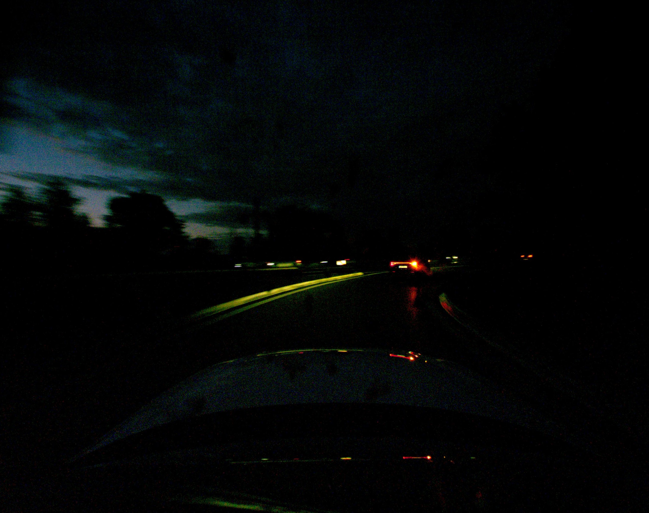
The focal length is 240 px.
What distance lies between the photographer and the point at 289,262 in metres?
32.5

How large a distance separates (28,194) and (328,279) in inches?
1773

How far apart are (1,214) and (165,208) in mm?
16338

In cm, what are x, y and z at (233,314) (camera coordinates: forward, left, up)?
(635, 249, -153)

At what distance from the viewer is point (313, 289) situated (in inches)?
445

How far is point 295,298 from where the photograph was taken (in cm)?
887

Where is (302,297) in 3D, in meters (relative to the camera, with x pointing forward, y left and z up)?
(9.05, 0.98, -1.56)

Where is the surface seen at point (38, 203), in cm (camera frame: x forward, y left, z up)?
(3222, 3855, 682)

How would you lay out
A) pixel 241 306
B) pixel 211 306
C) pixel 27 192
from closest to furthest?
pixel 211 306 < pixel 241 306 < pixel 27 192

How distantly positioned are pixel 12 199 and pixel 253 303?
44.8m

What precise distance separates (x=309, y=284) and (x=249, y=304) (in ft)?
17.3

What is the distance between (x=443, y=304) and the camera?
760 centimetres

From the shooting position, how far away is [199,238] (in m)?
49.1

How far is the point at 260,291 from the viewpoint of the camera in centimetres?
946

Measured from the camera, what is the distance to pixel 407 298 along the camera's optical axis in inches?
351

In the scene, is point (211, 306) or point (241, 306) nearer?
point (211, 306)

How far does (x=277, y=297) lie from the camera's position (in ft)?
29.3

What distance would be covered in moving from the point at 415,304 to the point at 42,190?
49.2 metres

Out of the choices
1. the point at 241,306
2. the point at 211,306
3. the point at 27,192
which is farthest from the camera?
the point at 27,192

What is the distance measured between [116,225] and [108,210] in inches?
88.3

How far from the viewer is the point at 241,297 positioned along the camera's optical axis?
816cm

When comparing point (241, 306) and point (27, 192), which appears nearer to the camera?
point (241, 306)
